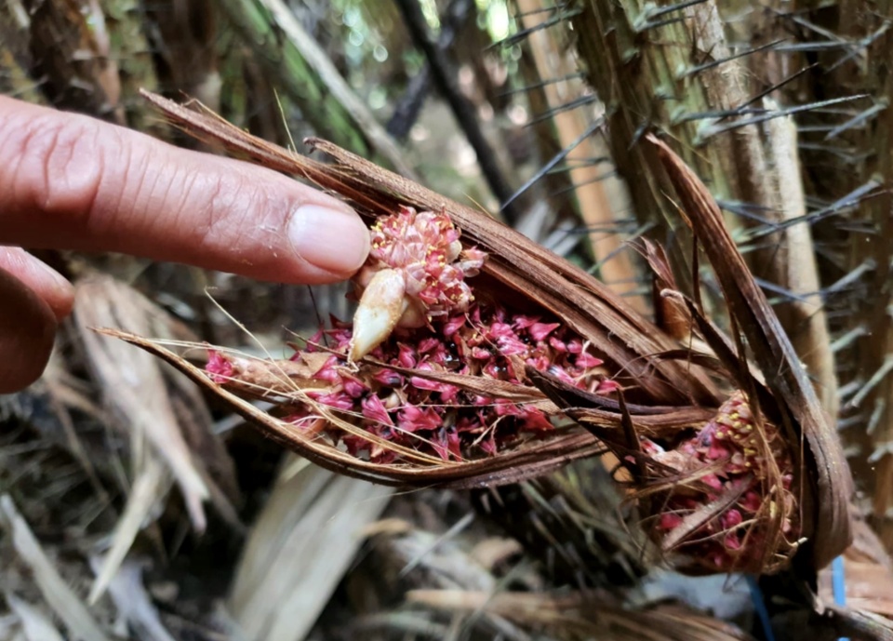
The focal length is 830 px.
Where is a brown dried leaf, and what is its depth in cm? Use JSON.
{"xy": [777, 369], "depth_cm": 13.3}
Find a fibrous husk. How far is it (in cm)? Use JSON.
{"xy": [617, 419], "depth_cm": 13.8}
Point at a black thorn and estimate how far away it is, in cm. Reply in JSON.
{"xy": [777, 115], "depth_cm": 16.1}
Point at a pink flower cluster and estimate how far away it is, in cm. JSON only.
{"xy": [433, 353], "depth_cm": 14.3}
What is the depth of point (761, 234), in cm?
17.5
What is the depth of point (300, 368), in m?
0.14
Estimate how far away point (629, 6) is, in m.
0.16
